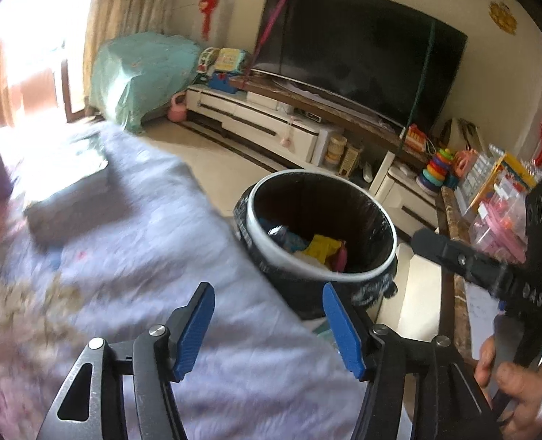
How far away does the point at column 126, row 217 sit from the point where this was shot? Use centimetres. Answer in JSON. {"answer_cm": 22.7}
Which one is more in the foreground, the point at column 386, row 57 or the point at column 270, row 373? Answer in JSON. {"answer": "point at column 270, row 373"}
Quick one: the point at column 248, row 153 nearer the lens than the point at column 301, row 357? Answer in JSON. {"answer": false}
